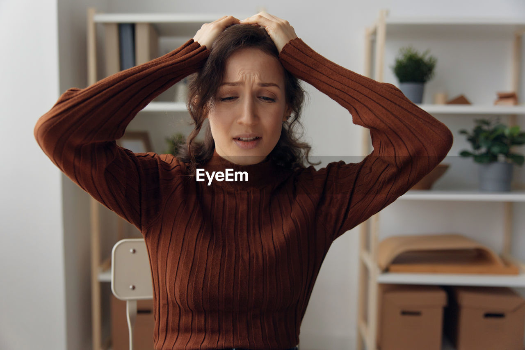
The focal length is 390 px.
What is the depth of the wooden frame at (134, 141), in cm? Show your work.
Endpoints: (117, 142), (150, 142)
Physical size ≈ 15.3 cm
Size in pixels = 150 - 117 = 33 px
Depth = focal length * physical size / size in pixels = 390 * 15.3 / 33 = 180.8 cm
